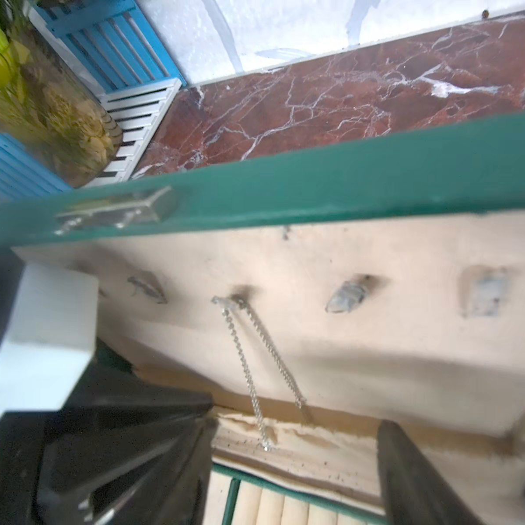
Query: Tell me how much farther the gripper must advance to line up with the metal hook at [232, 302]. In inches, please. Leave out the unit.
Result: 1.2
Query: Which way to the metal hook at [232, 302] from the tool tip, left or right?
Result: left
